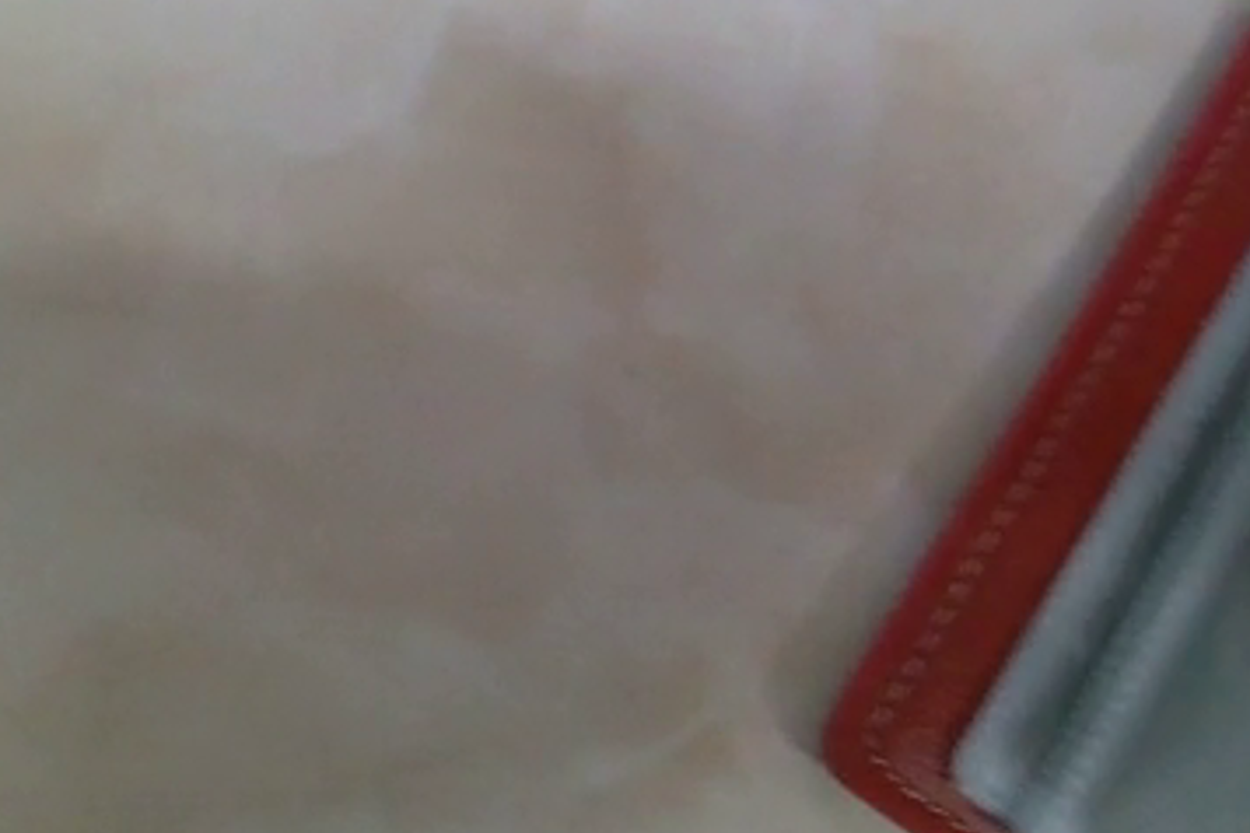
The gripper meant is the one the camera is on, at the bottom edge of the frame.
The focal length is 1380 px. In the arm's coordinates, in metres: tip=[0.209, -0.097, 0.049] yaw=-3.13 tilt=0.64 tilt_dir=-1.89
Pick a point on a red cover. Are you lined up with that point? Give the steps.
Red cover: at (943, 649)
Going straight down, the gripper lands at: (516, 707)
Offset right in the image ≈ 0.043 m
Offset up in the image ≈ 0.006 m
Image right, in the arm's axes = (cos(yaw), sin(yaw)) = (cos(-3.13), sin(-3.13)) = (-1.000, -0.012)
Image up, in the arm's axes = (-sin(yaw), cos(yaw)) = (0.012, -1.000)
Move = offset right × image right + offset up × image up = 0.043 × (-1.000, -0.012) + 0.006 × (0.012, -1.000) = (-0.043, -0.007) m
Goal = tip + move = (0.209, -0.097) + (-0.043, -0.007) = (0.166, -0.104) m
Distance to move = √((-0.043)² + (-0.007)²) = 0.044 m
Lined up (within 0.02 m)? 0.044 ≥ 0.02, so no
